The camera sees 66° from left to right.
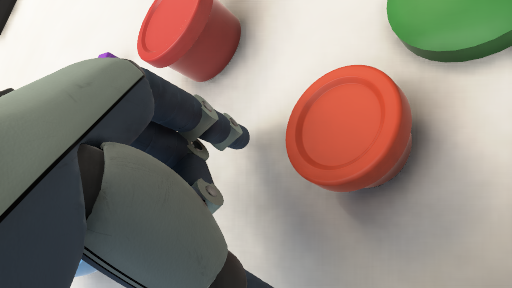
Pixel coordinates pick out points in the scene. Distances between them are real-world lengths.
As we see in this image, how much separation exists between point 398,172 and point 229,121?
0.070 m

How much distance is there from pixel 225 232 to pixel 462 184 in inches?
4.13

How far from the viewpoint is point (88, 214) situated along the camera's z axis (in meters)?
0.076

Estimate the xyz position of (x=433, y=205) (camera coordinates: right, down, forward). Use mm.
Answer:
(58, 20, 129)

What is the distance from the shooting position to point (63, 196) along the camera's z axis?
67mm

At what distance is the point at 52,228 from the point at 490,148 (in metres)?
0.122

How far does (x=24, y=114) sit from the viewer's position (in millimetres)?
72

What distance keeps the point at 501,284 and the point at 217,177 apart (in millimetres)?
132

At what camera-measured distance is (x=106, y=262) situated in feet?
0.255

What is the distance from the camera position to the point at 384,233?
0.137 meters

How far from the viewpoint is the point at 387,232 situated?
0.136m

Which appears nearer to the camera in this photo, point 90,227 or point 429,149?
point 90,227

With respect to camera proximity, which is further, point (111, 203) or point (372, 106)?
point (372, 106)

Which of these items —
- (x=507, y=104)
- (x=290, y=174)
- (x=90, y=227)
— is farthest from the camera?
(x=290, y=174)

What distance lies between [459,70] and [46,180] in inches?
5.26

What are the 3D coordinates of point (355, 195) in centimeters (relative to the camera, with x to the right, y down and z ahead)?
(3.7, 1.9, 14.9)

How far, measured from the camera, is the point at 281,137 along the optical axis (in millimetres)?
185

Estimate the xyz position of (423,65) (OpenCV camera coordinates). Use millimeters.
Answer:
(63, -30, 150)

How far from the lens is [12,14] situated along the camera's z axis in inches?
32.51

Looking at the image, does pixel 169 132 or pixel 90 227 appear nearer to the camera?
pixel 90 227

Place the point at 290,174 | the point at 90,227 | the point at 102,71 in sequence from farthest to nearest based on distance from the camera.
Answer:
the point at 290,174, the point at 102,71, the point at 90,227

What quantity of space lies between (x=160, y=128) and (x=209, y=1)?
10.0cm

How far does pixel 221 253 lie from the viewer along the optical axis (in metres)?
0.089
